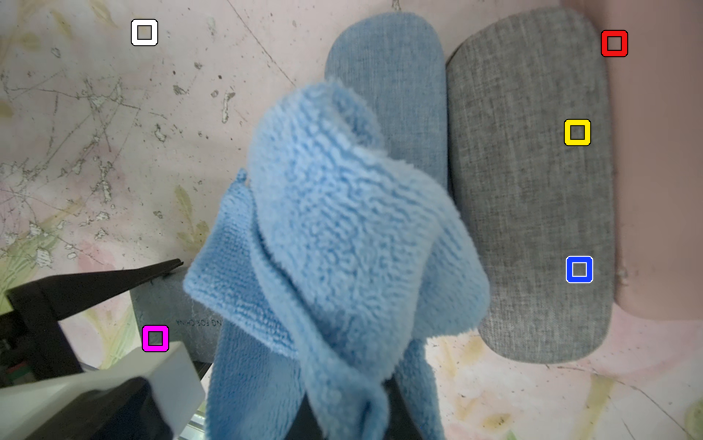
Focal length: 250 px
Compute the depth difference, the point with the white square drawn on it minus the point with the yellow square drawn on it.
approximately 3.1 inches
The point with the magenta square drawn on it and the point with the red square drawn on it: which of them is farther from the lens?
the point with the magenta square drawn on it
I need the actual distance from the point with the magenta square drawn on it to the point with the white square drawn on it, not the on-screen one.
approximately 8.8 inches
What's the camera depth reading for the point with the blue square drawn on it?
approximately 4.4 inches
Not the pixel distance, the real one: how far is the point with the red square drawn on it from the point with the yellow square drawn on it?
approximately 1.3 inches
